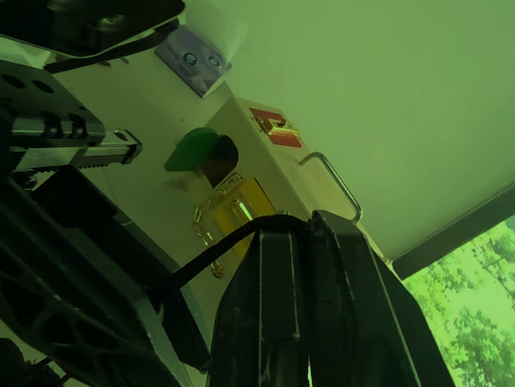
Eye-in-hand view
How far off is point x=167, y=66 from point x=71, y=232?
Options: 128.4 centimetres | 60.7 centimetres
60.7 centimetres
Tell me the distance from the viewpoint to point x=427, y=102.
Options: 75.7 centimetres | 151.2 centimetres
75.7 centimetres
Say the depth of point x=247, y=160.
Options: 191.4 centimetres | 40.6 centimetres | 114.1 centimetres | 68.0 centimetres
40.6 centimetres
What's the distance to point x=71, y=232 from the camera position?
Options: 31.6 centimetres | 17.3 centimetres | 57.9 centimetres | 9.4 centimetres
9.4 centimetres
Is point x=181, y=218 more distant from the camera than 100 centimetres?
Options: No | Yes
No
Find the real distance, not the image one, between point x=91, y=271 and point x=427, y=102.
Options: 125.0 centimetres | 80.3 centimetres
80.3 centimetres
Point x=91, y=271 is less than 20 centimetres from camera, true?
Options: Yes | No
Yes
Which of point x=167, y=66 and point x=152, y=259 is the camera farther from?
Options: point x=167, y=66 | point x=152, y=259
point x=167, y=66
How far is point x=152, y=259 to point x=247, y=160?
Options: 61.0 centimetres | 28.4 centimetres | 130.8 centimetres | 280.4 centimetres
28.4 centimetres
